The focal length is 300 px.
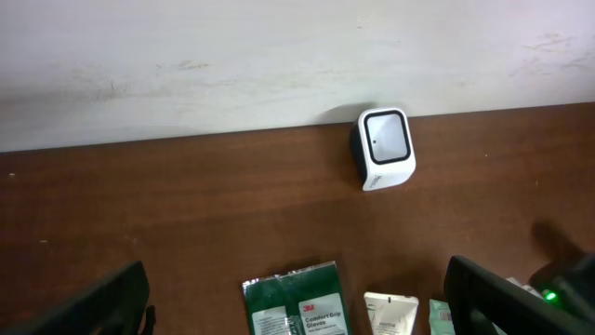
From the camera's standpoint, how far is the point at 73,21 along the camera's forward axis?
0.30m

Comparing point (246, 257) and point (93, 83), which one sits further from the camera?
point (246, 257)

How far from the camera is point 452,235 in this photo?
526 mm

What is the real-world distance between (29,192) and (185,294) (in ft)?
0.97

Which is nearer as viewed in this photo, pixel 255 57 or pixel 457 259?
pixel 457 259

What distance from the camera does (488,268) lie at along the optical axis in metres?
0.51

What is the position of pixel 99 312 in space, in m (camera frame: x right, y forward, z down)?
(-0.048, 0.072, 0.034)

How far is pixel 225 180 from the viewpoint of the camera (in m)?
0.51

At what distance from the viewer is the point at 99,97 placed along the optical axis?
0.41 meters

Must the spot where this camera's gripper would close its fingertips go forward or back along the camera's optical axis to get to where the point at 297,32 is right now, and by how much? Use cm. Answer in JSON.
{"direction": "forward", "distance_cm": 26.7}

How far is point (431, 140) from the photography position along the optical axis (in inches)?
23.68

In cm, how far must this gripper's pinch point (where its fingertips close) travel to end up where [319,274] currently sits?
37.6

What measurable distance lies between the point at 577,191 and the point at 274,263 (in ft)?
2.03

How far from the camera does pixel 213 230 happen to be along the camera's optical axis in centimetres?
47.9

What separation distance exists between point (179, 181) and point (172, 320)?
209 mm

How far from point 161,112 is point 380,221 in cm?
39.9

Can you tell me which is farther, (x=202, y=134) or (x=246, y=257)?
(x=202, y=134)

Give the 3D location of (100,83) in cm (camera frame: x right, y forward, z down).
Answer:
(-25.6, 38.5, -11.0)

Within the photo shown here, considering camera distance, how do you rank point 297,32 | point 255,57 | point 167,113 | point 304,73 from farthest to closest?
1. point 167,113
2. point 304,73
3. point 255,57
4. point 297,32

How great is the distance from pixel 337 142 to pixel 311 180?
95 millimetres

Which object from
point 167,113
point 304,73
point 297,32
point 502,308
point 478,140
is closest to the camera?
point 502,308

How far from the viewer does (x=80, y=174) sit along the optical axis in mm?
486

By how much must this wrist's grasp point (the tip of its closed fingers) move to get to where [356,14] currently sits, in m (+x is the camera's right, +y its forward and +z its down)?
(0.068, 0.256, -0.215)

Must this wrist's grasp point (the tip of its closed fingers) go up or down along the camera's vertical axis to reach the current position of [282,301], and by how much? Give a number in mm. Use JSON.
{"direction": "down", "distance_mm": 158}

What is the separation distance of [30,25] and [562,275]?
1.923ft

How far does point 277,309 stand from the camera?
434 mm

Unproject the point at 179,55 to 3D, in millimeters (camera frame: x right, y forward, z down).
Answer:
(-146, 366, -138)
